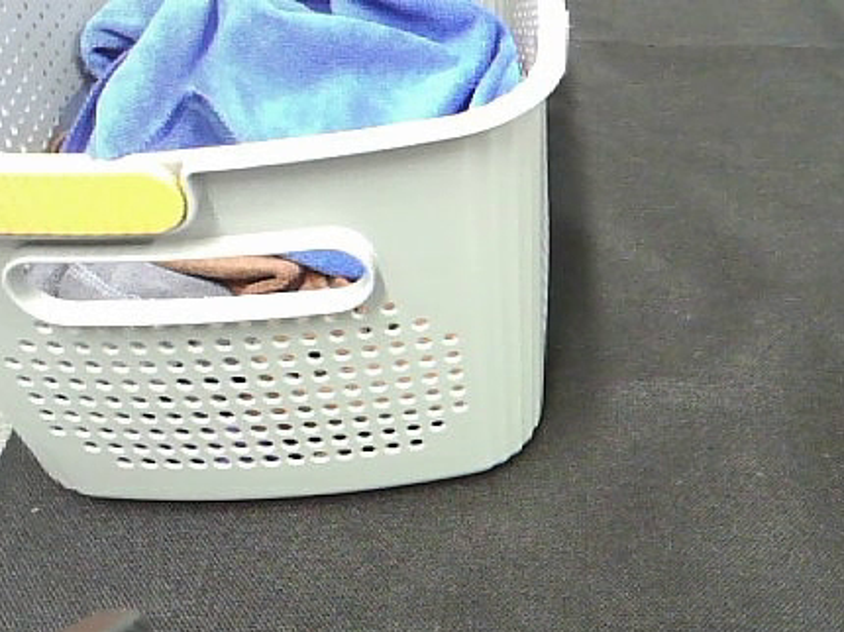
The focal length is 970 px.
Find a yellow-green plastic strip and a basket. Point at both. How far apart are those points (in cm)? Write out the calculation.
Yellow-green plastic strip: at (50, 203), depth ≈ 29.0 cm
Basket: at (313, 371), depth ≈ 36.8 cm
Gap in the image plane ≈ 7.4 cm
Depth gap = 36.8 - 29.0 = 7.8 cm
Distance = sqrt(gap in the image plane^2 + depth gap^2) = sqrt(7.4^2 + 7.8^2) = 10.8 cm
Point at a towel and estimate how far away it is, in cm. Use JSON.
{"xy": [293, 69], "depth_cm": 52.3}
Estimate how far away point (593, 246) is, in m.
0.555
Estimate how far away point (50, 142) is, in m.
0.506
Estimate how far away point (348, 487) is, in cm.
43.3
